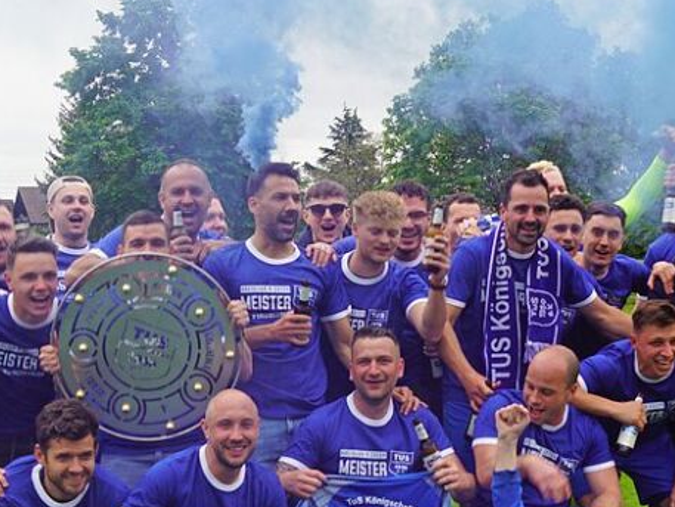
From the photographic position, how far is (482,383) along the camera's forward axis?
583 centimetres

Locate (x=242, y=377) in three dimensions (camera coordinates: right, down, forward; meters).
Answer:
(-0.43, 0.57, 5.58)

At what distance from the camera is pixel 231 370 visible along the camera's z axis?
5548 millimetres

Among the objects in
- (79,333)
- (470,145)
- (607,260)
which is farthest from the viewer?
(470,145)

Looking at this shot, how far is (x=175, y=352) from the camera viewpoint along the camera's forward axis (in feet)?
18.1

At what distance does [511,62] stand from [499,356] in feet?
76.4

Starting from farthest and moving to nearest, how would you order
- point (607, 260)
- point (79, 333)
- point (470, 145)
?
point (470, 145)
point (607, 260)
point (79, 333)

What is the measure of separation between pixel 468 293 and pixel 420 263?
101cm

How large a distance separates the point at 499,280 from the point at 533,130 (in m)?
25.9

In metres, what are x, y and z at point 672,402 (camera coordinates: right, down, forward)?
(1.65, 0.73, 5.93)

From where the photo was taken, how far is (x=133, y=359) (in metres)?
5.48

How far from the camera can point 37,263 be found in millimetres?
5589

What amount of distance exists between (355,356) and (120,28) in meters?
38.9

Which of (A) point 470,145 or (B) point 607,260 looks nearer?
(B) point 607,260

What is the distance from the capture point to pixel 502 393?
5.62 meters

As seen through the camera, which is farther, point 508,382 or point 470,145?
point 470,145

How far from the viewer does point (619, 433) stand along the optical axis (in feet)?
19.2

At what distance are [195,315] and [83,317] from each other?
495 millimetres

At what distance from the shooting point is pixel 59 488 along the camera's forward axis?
4875 mm

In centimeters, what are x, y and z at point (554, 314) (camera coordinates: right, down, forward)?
(109, 30, 609)

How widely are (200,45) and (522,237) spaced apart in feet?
81.5

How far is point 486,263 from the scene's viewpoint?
20.0ft

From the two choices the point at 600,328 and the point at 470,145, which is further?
the point at 470,145
